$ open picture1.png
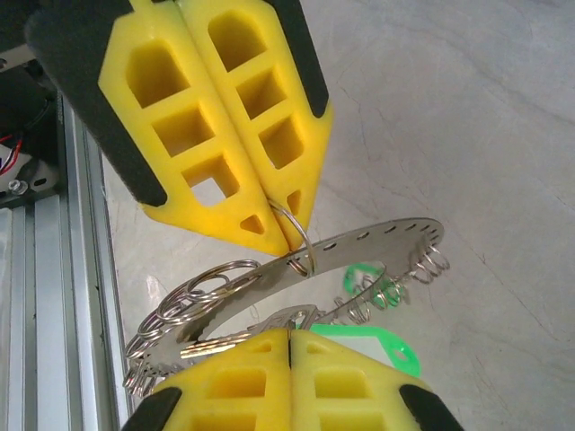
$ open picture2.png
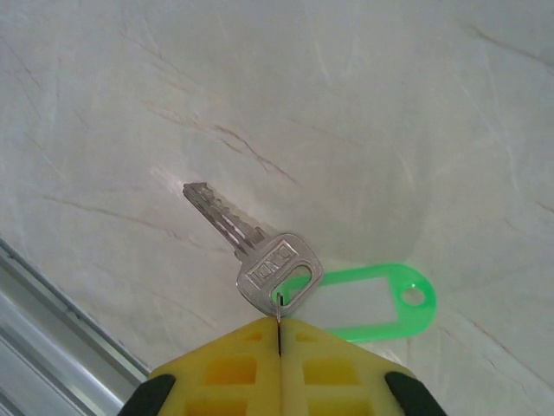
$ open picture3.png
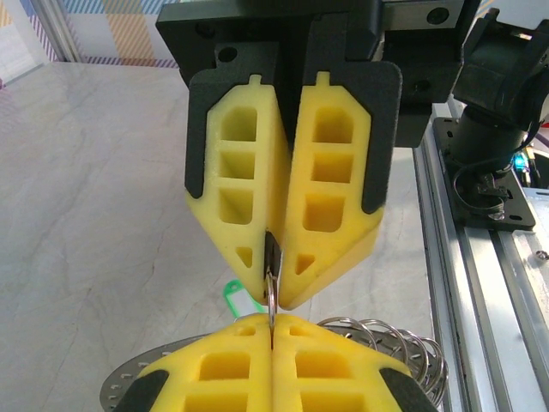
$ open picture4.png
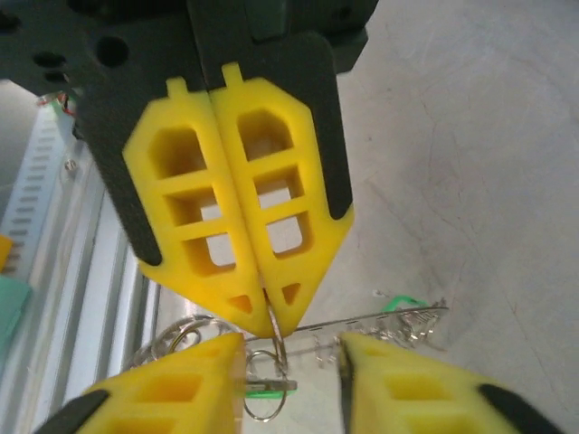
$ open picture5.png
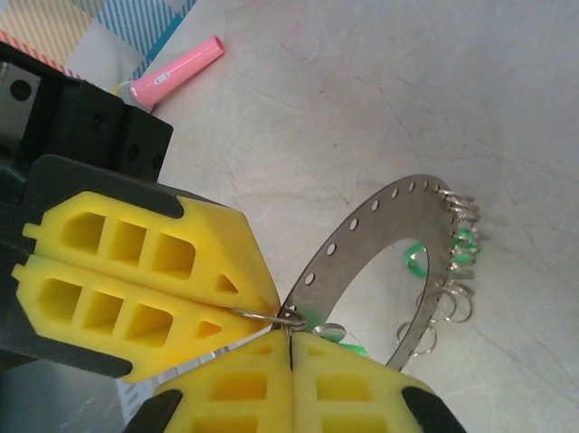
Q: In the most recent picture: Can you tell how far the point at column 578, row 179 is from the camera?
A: Around 7.6 in
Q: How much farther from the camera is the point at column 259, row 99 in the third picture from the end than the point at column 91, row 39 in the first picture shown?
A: 1.4 in
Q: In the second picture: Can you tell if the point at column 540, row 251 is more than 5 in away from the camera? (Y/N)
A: N
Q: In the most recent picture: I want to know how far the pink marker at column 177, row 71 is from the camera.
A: Around 17.1 in
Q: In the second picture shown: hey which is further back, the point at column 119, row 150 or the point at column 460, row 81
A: The point at column 119, row 150
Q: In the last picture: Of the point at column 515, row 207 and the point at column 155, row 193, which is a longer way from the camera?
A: The point at column 515, row 207
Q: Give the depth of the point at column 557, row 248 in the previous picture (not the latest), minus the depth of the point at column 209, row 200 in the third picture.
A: 6.3 in
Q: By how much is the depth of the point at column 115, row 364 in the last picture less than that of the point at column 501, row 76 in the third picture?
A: 7.5 in
